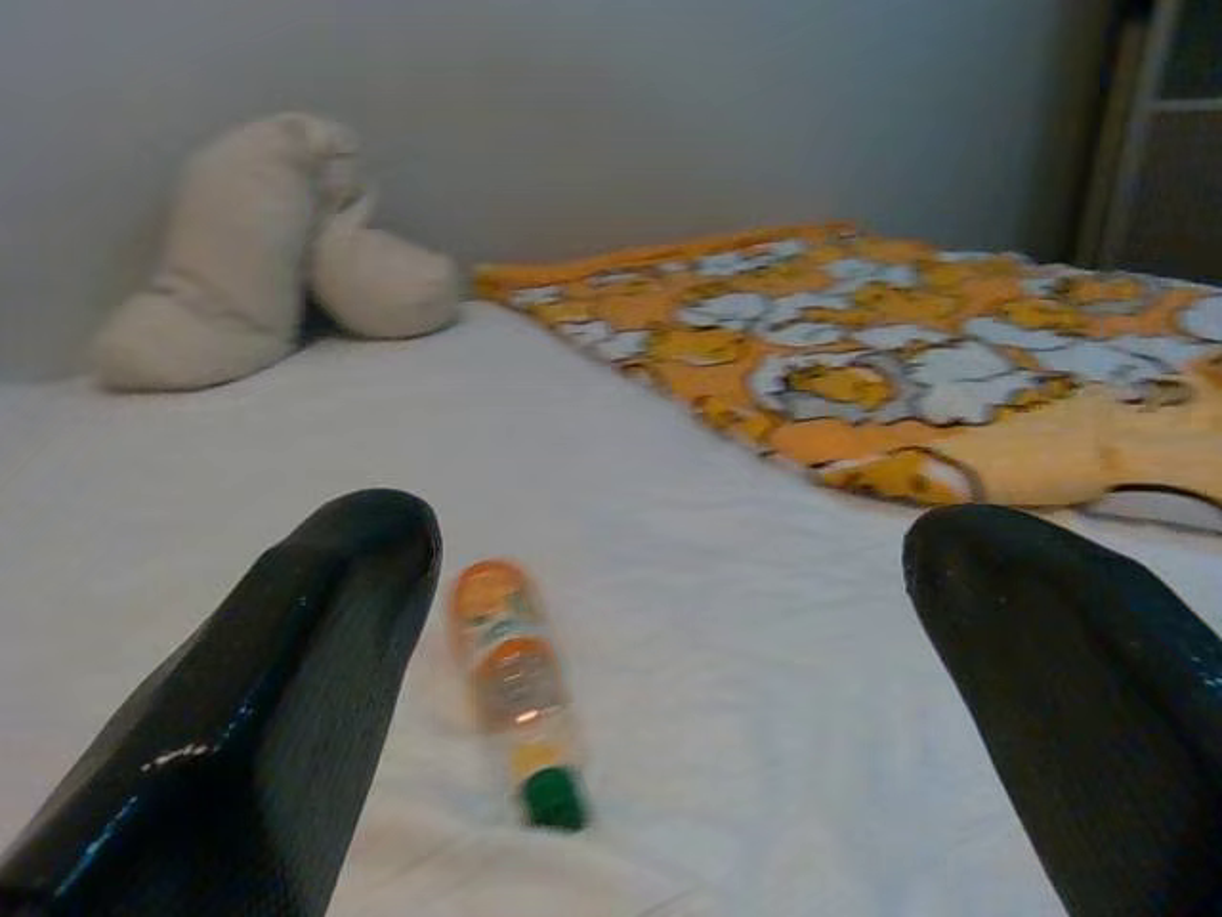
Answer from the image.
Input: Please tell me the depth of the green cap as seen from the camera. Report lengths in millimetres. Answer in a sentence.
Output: The camera is separated from the green cap by 367 millimetres.
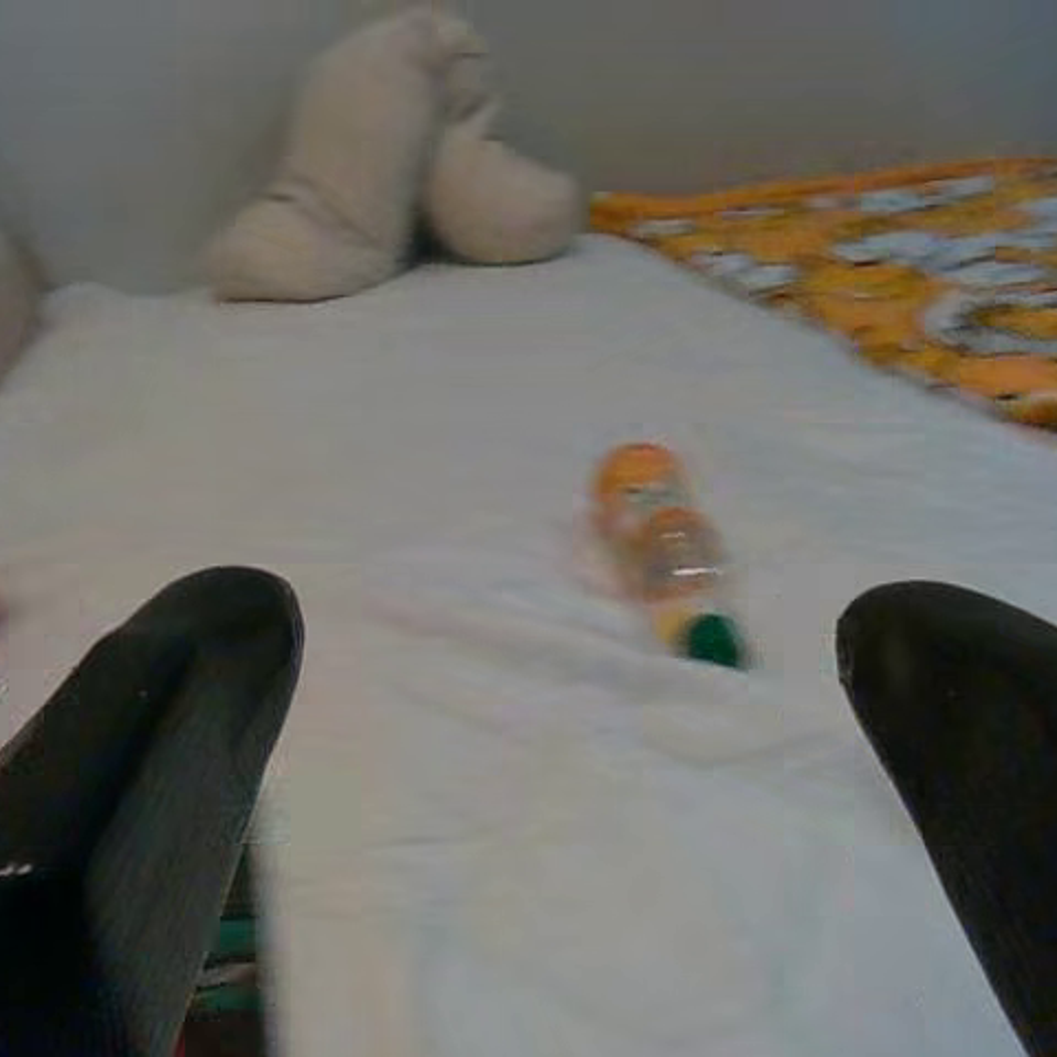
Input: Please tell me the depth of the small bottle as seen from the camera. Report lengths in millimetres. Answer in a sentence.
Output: The camera is separated from the small bottle by 496 millimetres.
